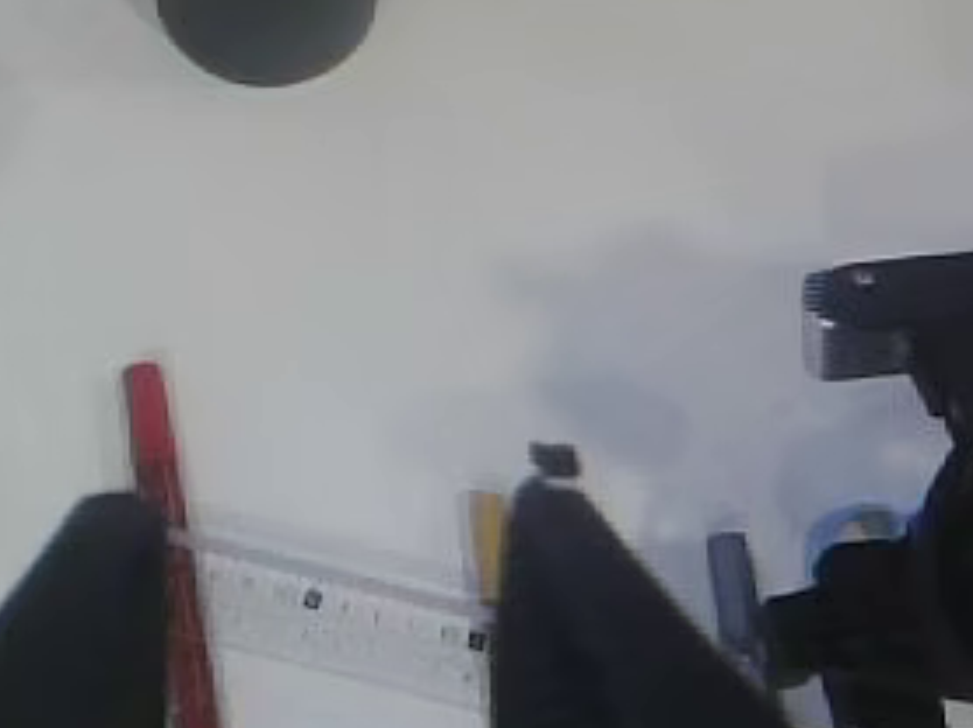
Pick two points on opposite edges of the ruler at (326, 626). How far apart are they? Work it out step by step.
Physical size ≈ 3.0 cm
Edge pixels: (316, 668), (341, 569)
Size in pixels = √((341 - 316)² + (668 - 569)²) = 102 px
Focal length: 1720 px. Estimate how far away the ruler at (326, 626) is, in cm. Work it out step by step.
Distance = focal length × physical size / size in pixels = 1720 × 3.0 / 102 = 50.6 cm
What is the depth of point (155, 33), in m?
0.61
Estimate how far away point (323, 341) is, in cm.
56.4
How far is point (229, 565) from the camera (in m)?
0.53
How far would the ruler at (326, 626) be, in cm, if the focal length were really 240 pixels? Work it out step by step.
Distance = focal length × physical size / size in pixels = 240 × 3.0 / 102 = 7.1 cm
